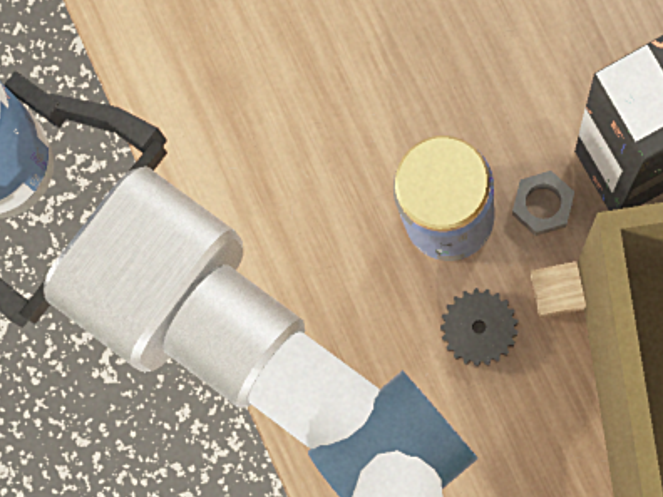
the jar near (446, 198) to the block near (558, 290) dist = 14.0cm
est. distance the surface at (317, 404) to the surface at (571, 241) = 41.6cm
the jar near (446, 198) distance from viewpoint = 92.4cm
camera depth of the surface at (24, 194) = 76.9cm
depth reading for the block near (558, 290) = 101.9cm
camera depth of the surface at (571, 241) = 105.3cm
the surface at (611, 415) camera distance = 94.0cm
nearest to cam (the surface at (317, 404)|the surface at (645, 189)) = the surface at (317, 404)
